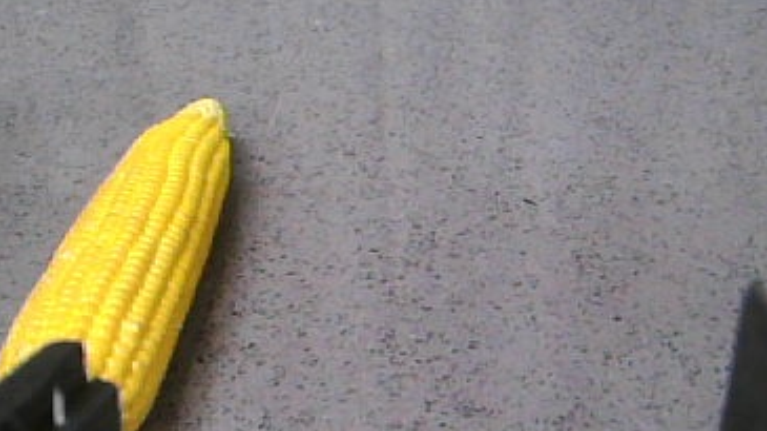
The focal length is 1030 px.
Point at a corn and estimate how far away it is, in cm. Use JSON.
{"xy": [114, 293], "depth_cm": 33.3}
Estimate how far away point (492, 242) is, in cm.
41.9
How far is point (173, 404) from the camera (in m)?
0.353
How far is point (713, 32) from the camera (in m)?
0.562
